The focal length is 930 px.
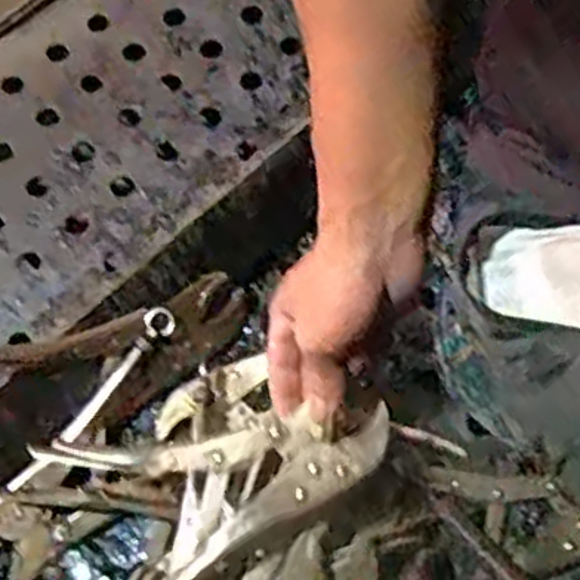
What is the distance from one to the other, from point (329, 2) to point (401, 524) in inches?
14.19

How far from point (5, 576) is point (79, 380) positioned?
14.7 cm

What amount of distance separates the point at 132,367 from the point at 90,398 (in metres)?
0.037

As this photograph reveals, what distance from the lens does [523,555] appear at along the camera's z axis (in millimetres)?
652

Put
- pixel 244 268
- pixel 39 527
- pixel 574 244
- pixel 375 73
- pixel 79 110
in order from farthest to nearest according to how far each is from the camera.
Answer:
pixel 79 110 > pixel 244 268 > pixel 39 527 > pixel 375 73 > pixel 574 244

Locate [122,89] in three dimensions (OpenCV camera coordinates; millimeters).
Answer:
(-149, -178, 832)

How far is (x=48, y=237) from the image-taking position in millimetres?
769

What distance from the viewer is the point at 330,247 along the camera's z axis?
20.39 inches

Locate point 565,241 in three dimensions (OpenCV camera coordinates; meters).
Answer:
(0.119, -0.021, 0.404)

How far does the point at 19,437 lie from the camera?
66.3cm

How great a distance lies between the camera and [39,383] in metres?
0.667

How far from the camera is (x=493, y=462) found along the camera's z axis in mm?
688

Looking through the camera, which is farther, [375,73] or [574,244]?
[375,73]

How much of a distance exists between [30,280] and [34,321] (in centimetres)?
3.7

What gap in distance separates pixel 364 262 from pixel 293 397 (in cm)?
12.5

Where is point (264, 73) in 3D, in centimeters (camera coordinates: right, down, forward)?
(-2.3, -19.2, 83.1)

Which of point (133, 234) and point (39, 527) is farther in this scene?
point (133, 234)

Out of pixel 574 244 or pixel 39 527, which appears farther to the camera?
pixel 39 527

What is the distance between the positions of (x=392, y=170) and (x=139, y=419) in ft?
0.976

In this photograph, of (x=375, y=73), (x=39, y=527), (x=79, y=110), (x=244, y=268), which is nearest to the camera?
(x=375, y=73)

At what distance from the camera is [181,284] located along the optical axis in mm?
702

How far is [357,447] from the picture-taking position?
590mm

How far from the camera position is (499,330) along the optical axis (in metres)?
0.403
